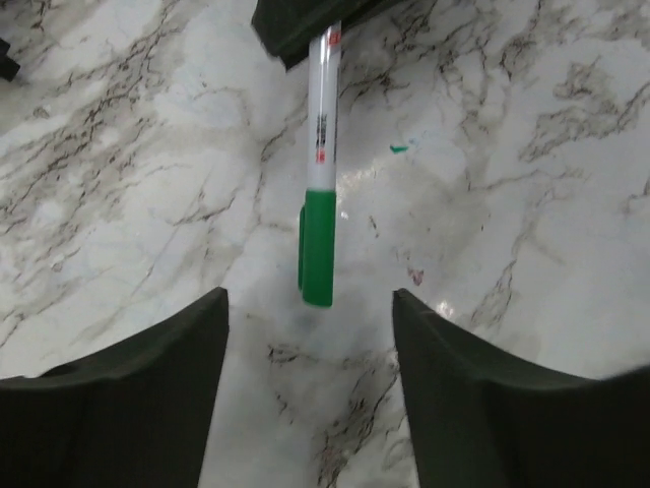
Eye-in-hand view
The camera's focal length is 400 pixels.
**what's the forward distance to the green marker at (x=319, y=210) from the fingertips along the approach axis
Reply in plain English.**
The green marker at (x=319, y=210) lies ahead of the gripper tips, along the gripper axis, by 1.2 centimetres.

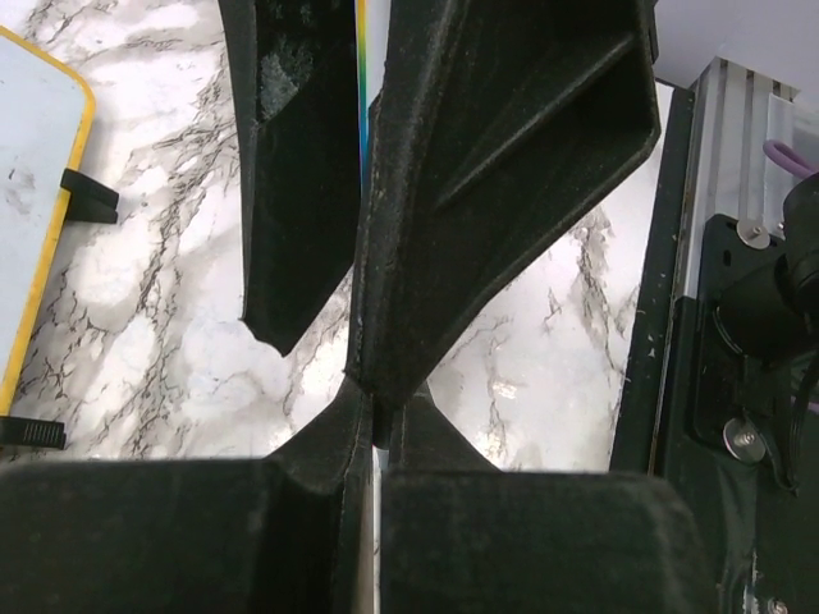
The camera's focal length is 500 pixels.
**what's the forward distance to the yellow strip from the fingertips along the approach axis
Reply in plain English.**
The yellow strip lies ahead of the gripper tips, along the gripper axis, by 9.5 centimetres.

